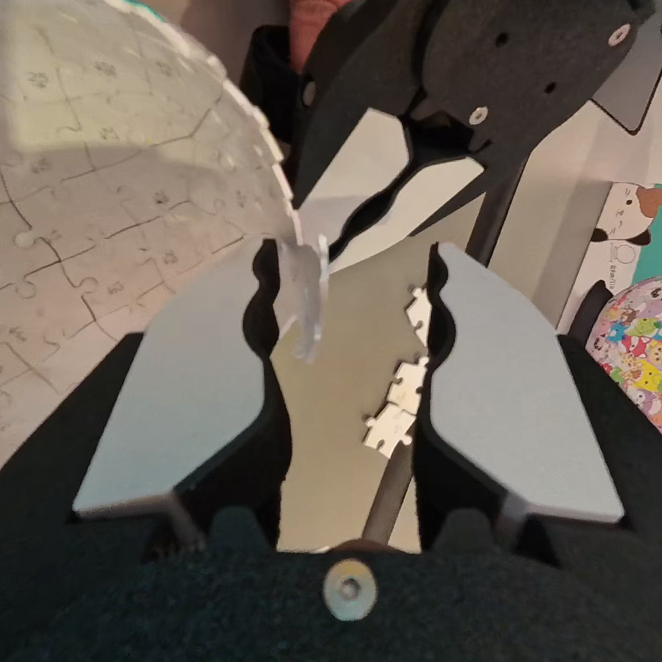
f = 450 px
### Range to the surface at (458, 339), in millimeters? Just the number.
89

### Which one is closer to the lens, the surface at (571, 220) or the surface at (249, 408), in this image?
surface at (249, 408)

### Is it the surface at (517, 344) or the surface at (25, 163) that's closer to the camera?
surface at (517, 344)

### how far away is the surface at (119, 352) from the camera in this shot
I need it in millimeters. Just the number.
88

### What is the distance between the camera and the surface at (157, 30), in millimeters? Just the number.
89

